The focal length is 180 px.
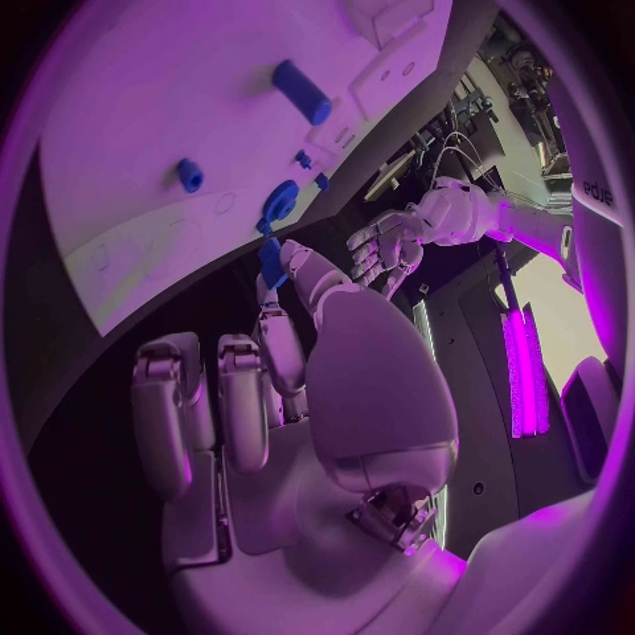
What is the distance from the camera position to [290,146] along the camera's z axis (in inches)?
6.08

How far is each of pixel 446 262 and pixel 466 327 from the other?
1.132 metres

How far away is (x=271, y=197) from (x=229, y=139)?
11.7cm

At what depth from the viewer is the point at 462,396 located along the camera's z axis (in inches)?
45.11

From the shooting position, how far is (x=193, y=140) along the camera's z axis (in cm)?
7.1

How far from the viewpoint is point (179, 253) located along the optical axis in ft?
0.476

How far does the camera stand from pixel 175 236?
12.4 centimetres

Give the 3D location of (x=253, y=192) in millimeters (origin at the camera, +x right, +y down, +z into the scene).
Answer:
(-66, -112, 175)

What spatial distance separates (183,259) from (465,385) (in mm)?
1878

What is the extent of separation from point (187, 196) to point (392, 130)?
443 millimetres

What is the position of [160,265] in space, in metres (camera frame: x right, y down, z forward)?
(-0.143, -0.040, 0.130)

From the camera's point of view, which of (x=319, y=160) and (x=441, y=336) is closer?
(x=319, y=160)

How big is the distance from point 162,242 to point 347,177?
43.0 centimetres

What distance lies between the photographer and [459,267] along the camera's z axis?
2.215 metres

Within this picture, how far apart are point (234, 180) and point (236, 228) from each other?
76mm

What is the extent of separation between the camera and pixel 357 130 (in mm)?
204

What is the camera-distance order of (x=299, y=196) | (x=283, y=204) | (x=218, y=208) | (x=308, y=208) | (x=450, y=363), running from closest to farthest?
1. (x=218, y=208)
2. (x=283, y=204)
3. (x=299, y=196)
4. (x=308, y=208)
5. (x=450, y=363)

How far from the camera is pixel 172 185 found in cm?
8.0

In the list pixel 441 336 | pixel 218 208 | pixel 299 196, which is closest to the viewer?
pixel 218 208

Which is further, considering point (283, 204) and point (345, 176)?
point (345, 176)

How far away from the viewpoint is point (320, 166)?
9.60 inches

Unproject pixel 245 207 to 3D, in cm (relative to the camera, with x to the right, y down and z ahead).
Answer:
(-7.9, -10.4, 18.7)

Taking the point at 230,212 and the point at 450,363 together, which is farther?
the point at 450,363
